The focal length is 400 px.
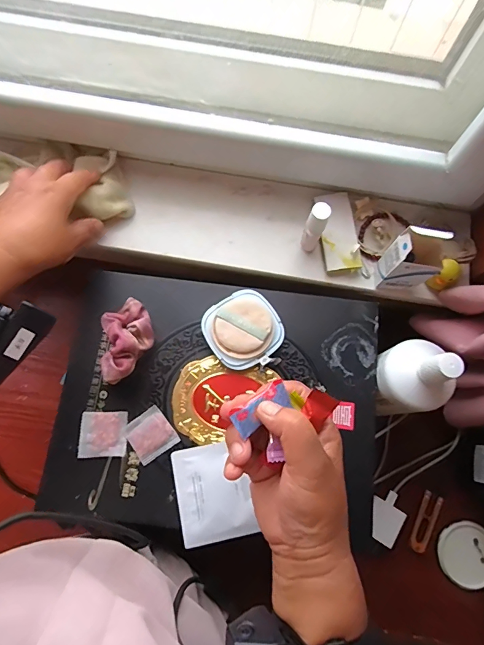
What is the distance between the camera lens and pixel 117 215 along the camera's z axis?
16.91 inches

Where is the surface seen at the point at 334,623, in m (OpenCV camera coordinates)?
(0.056, 0.182, 0.244)

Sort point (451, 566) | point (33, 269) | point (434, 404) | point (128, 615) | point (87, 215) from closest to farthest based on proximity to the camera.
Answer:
point (128, 615)
point (33, 269)
point (434, 404)
point (87, 215)
point (451, 566)

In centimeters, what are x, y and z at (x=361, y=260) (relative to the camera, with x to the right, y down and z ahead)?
(12.7, -6.5, 42.8)

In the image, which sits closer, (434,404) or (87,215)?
(434,404)

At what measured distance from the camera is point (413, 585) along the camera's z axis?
0.464 meters

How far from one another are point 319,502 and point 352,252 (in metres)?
0.264

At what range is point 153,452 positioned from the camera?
0.381 meters

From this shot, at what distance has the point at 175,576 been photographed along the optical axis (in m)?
0.377

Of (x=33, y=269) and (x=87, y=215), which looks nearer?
(x=33, y=269)

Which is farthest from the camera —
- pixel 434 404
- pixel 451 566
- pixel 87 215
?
pixel 451 566

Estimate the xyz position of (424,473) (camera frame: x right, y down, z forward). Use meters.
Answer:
(0.217, 0.180, 0.482)

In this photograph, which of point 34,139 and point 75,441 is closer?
point 75,441

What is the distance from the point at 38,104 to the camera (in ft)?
1.304

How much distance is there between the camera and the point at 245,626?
238 millimetres

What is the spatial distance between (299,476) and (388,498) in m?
0.288

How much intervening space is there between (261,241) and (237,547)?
0.317 meters

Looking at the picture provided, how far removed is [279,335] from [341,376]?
0.076 metres

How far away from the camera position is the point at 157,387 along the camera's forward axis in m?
0.401

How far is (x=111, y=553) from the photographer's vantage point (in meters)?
0.321

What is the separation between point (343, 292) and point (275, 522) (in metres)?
0.255

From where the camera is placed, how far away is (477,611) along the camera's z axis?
0.459 m

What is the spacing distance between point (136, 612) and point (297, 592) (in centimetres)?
10.0
